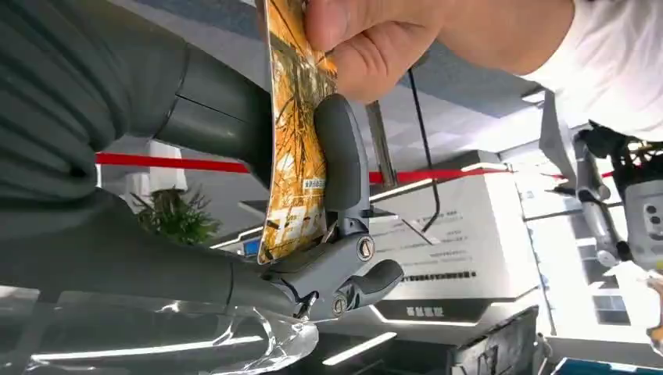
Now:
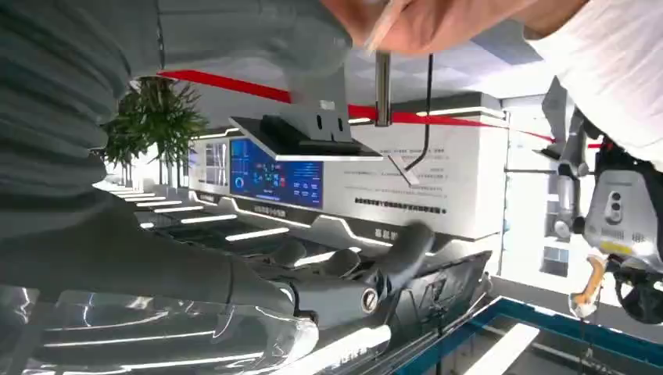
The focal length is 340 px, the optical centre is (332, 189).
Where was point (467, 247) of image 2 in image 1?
[510, 308]
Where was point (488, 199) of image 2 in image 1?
[516, 252]
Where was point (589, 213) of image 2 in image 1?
[630, 235]
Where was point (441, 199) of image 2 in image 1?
[467, 262]
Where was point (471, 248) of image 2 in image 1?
[514, 308]
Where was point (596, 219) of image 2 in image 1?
[640, 239]
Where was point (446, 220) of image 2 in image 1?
[479, 283]
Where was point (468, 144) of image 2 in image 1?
[478, 198]
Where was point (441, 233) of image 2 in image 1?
[477, 298]
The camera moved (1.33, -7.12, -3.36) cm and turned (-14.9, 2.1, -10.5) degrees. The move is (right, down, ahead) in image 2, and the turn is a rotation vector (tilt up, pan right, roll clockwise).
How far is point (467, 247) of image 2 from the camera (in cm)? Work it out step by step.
In image 1: (510, 308)
Lens distortion: small
With the camera's turn undone = (510, 308) rotated by (14.9, -2.1, 10.5) degrees = (469, 241)
Shift in y = 241 - 247 = -6 px, too small to triangulate
Depth by eye ≈ 514.3 cm
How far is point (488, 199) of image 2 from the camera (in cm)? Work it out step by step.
In image 1: (516, 252)
Lens distortion: small
With the camera's turn undone = (516, 252) rotated by (14.9, -2.1, 10.5) degrees = (490, 193)
Shift in y = 193 - 199 = -6 px, too small to triangulate
Depth by eye ≈ 521.9 cm
